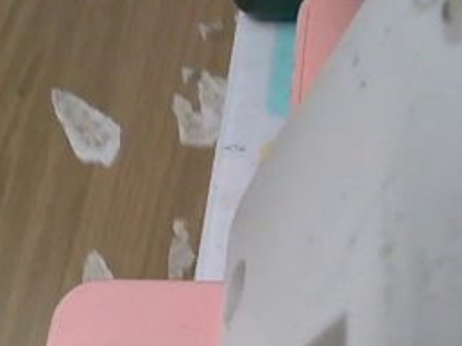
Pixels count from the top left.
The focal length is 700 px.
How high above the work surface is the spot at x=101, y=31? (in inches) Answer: It's 0.0 inches up.
